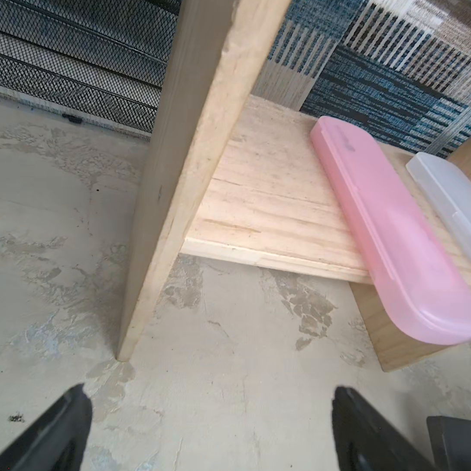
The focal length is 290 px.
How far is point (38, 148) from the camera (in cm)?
45.2
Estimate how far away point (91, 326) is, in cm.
32.4
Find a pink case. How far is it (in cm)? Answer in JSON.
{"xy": [431, 304], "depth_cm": 18.4}
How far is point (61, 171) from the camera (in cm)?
44.1
